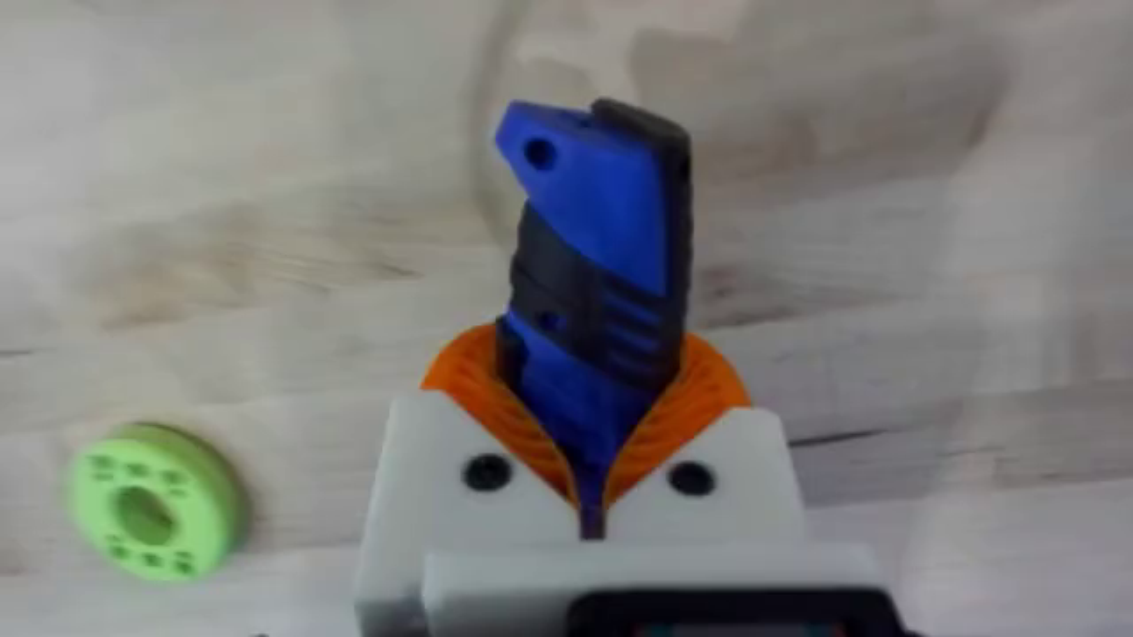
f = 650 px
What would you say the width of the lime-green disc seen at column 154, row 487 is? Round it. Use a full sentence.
The lime-green disc seen at column 154, row 487 is approximately 9 cm in width.
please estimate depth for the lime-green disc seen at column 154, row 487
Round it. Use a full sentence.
Measured from the camera, the lime-green disc seen at column 154, row 487 is 34 cm away.
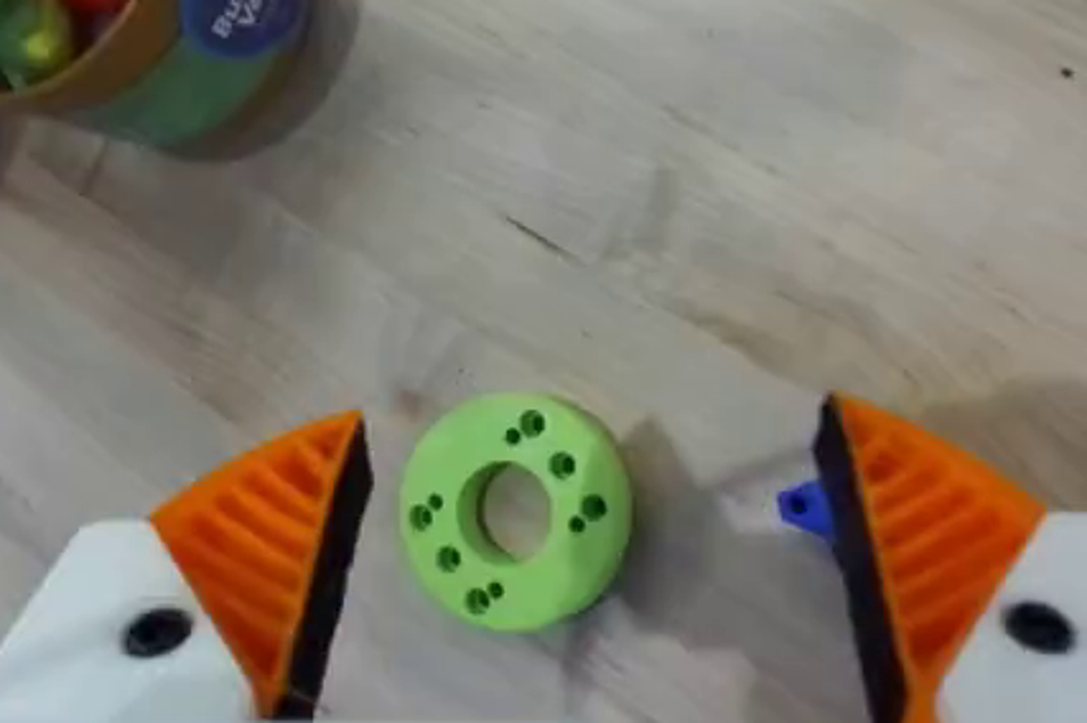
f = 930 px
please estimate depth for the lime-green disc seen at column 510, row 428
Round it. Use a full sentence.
Measured from the camera, the lime-green disc seen at column 510, row 428 is 35 cm away.
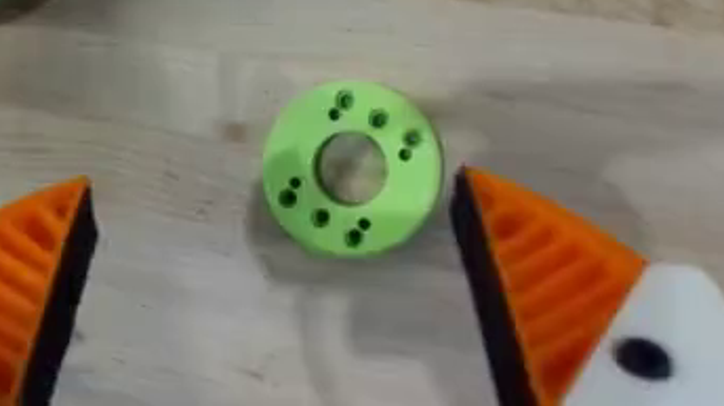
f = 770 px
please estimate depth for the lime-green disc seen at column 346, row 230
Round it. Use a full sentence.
Measured from the camera, the lime-green disc seen at column 346, row 230 is 38 cm away.
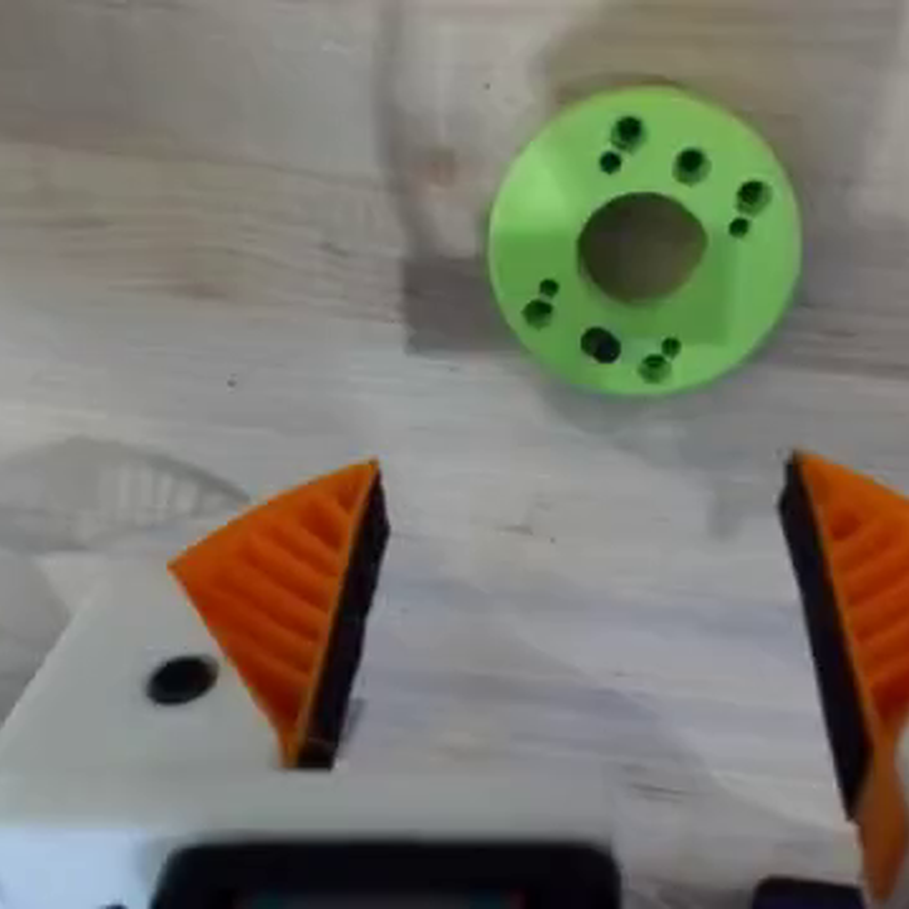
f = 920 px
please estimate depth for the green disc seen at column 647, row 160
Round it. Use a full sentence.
Measured from the camera, the green disc seen at column 647, row 160 is 25 cm away.
